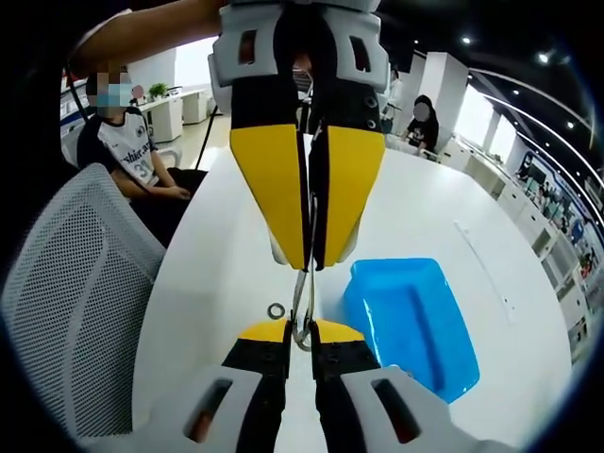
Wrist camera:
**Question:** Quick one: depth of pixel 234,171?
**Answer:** 40 centimeters.

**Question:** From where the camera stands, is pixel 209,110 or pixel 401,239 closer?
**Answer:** Pixel 401,239.

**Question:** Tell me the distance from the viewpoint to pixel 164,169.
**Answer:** 63 centimeters.

